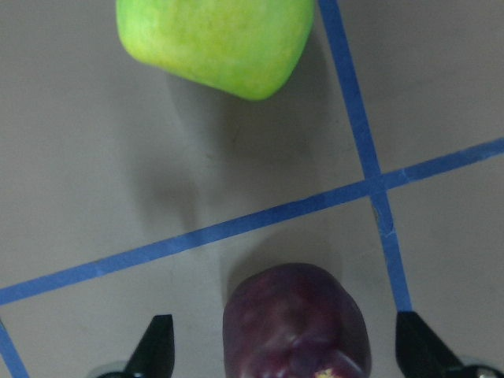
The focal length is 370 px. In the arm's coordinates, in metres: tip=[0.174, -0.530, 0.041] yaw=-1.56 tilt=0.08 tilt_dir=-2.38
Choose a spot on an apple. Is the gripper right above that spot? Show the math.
Apple: pixel (240, 47)
Where the gripper would land: (282, 321)
Gap right in the picture ≈ -0.015 m
Gap up in the picture ≈ 0.113 m
Picture right, in the arm's axes = (cos(yaw), sin(yaw)) = (cos(-1.56), sin(-1.56)) = (0.011, -1.000)
Picture up, in the arm's axes = (-sin(yaw), cos(yaw)) = (1.000, 0.011)
Move = gap right × picture right + gap up × picture up = -0.015 × (0.011, -1.000) + 0.113 × (1.000, 0.011) = (0.113, 0.016) m
New position = tip + move = (0.174, -0.530) + (0.113, 0.016) = (0.287, -0.514) m
Distance to move = √(0.113² + 0.016²) = 0.114 m
Lined up (within 0.02 m)? 0.114 ≥ 0.02, so no
